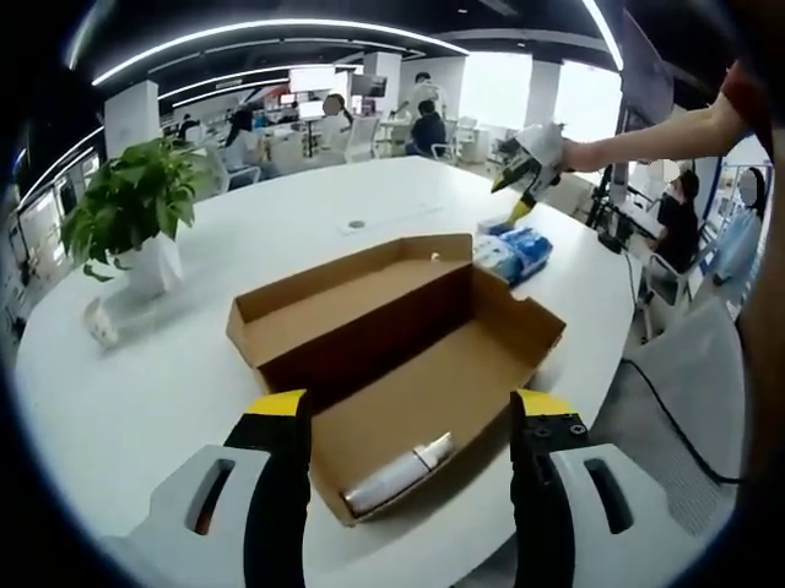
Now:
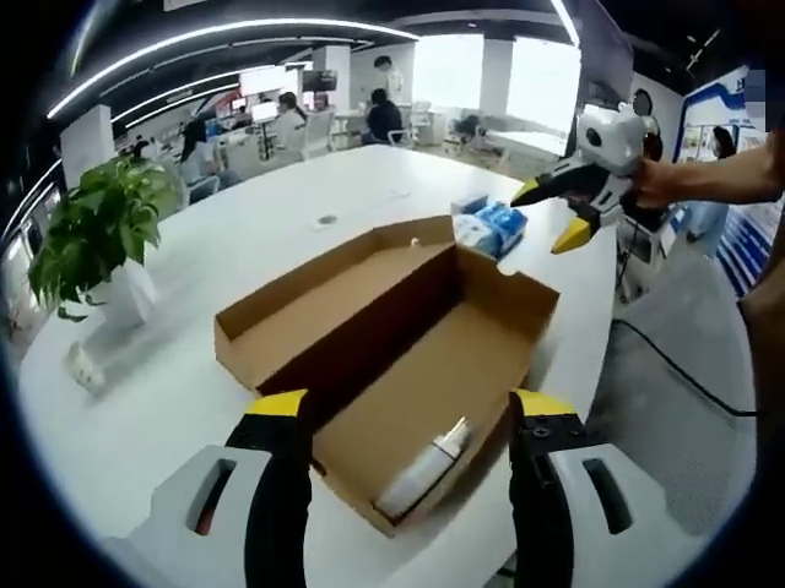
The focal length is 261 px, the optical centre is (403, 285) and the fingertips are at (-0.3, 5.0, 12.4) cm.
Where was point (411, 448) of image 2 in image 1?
[393, 451]
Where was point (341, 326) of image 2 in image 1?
[348, 324]
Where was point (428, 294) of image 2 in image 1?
[438, 308]
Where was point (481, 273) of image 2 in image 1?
[492, 295]
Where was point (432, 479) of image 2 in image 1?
[403, 485]
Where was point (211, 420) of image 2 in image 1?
[212, 393]
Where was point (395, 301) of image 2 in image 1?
[405, 311]
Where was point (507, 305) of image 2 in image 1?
[512, 330]
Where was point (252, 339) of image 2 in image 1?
[265, 325]
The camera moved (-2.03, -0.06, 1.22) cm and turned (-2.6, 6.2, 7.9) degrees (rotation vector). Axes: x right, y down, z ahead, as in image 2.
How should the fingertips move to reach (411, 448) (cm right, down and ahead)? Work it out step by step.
Match in image 1: (393, 451)
Lens distortion: large, but it mostly cancels out here
Corrected for the turn = (393, 451) rotated by (2.6, -6.2, -7.9) degrees = (387, 437)
Parallax in x = 387 - 411 = -24 px
Pixels from centre = 387 - 403 = -16 px
Depth = (focal length * move right - pixels from centre * move ahead) / parallax = (261 * (-2.03) - (-16) * 1.22) / (-24) = (-529.83 - (-19.52)) / (-24) = -510.31 / (-24) = 21.3 cm
Right of the camera: about 0.8 cm
Down from the camera: about 15.5 cm
Offset = (right, down, depth) - fingertips = (0.8, 15.5, 21.3) - (-0.3, 5.0, 12.4) = (1.1, 10.5, 8.9) cm
Would closing now pinch that exact spot? no
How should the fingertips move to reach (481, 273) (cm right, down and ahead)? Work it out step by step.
Match in image 1: (492, 295)
Lens distortion: too large to triangulate
Depth: about 32.9 cm
Right of the camera: about 10.1 cm
Down from the camera: about -1.5 cm
Offset = (right, down, depth) - fingertips = (10.1, -1.5, 32.9) - (-0.3, 5.0, 12.4) = (10.4, -6.5, 20.5) cm
Would closing now pinch that exact spot? no
